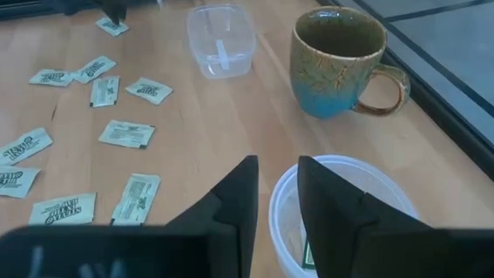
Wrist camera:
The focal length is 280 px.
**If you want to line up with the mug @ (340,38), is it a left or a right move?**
right

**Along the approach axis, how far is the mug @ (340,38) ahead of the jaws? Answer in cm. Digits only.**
26.7

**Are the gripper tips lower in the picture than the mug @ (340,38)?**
yes

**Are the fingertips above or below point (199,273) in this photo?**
above

